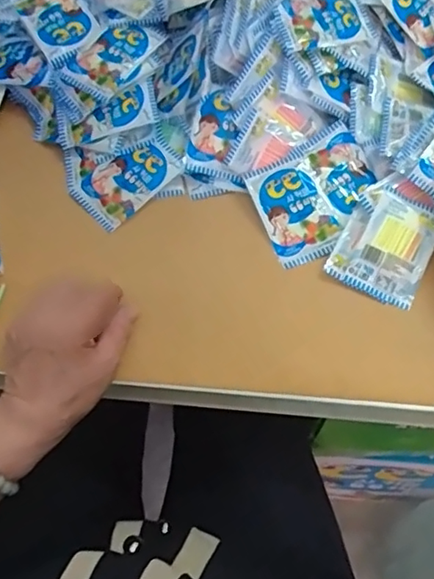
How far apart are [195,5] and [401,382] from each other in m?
0.414

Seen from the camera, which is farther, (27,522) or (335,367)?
(27,522)

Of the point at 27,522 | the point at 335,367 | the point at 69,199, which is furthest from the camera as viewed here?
the point at 27,522

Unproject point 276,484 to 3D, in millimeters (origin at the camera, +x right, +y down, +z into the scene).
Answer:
(59, 188, 545)

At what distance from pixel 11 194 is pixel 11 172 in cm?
2.7

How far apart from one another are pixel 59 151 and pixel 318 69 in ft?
0.913

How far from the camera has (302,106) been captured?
542 millimetres

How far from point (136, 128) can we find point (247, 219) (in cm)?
14.7

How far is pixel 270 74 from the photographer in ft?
1.750

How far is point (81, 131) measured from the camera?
0.551 meters

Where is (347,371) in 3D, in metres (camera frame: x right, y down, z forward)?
(0.117, 0.072, 0.489)

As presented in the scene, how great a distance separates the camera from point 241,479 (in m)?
0.546

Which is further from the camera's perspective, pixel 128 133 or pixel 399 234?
pixel 128 133

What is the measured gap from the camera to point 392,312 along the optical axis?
0.492m

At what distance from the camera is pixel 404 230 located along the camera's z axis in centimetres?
50.0

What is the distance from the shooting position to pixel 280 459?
563mm

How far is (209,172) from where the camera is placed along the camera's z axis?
1.786ft

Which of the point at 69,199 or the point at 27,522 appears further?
the point at 27,522

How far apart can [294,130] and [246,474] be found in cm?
34.4

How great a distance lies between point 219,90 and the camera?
1.798 feet

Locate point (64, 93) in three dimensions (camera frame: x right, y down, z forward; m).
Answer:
(-0.156, -0.203, 0.563)

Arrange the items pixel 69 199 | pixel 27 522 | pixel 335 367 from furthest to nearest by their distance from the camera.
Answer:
pixel 27 522 → pixel 69 199 → pixel 335 367

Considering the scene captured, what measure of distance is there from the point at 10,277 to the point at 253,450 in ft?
0.953
